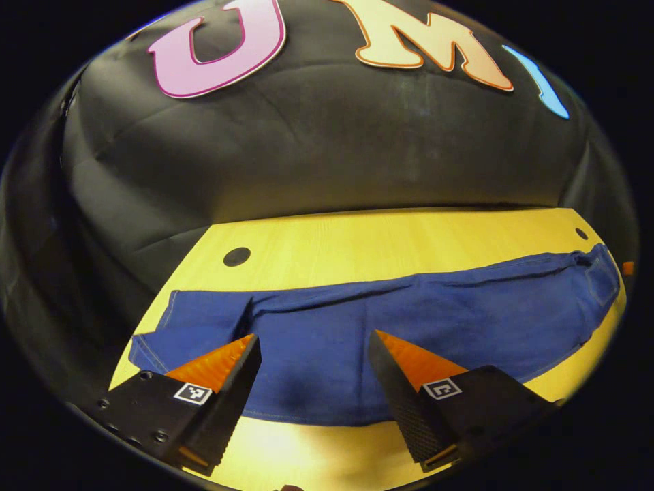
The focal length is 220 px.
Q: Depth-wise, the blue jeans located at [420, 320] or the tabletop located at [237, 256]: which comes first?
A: The blue jeans is the nearer one.
